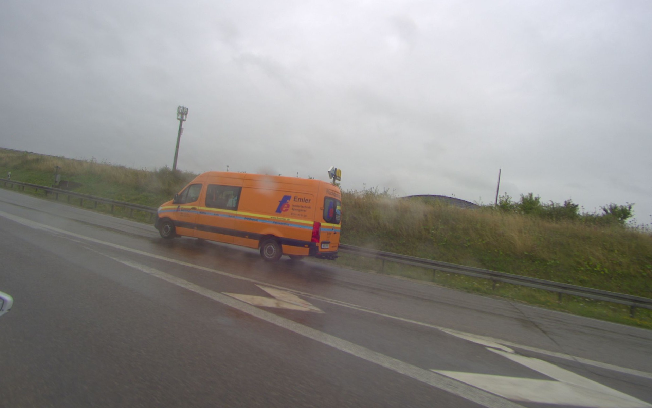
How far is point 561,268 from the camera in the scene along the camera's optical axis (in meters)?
14.5

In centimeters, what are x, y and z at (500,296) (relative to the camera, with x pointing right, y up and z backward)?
(548, -255, -1062)

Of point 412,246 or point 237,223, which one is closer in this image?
point 237,223

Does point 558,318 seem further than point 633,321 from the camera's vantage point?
No

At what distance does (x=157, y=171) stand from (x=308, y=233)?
25.2 metres

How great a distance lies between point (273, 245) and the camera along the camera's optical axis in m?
10.2

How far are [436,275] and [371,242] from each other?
379cm

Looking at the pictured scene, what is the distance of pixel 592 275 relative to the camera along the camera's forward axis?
14.1 m

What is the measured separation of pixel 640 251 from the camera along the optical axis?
1514 cm

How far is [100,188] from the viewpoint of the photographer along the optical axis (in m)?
28.8

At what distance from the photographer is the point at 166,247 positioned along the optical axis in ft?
31.5

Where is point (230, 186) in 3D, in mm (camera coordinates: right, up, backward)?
(-3190, 852, -10998)

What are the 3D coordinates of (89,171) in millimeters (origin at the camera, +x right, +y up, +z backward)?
(-24151, 4009, -33974)

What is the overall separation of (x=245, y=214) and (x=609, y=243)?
53.9 ft

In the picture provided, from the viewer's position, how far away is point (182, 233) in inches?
451

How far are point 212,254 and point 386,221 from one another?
32.8 ft

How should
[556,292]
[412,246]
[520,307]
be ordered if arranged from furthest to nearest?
1. [412,246]
2. [556,292]
3. [520,307]

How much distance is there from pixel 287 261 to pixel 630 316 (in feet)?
34.8

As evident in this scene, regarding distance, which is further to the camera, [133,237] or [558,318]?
[133,237]

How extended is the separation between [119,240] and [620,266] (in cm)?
1917

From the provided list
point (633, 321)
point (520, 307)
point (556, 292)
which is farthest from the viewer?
point (556, 292)

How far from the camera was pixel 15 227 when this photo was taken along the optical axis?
9.06m

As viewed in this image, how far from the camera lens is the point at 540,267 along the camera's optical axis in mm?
14666
